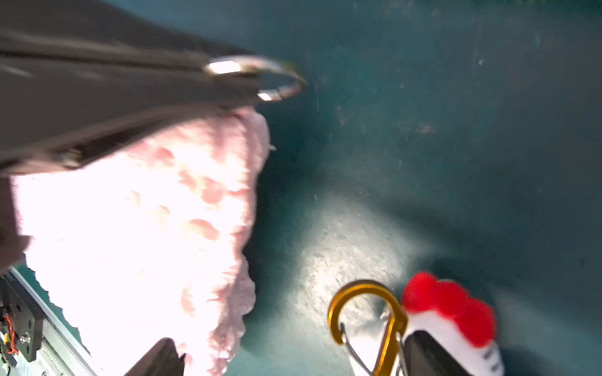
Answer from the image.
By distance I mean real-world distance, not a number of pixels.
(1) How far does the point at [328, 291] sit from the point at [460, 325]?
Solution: ~7.0 cm
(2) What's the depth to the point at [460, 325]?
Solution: ~11.6 cm
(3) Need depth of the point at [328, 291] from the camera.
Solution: ~16.8 cm
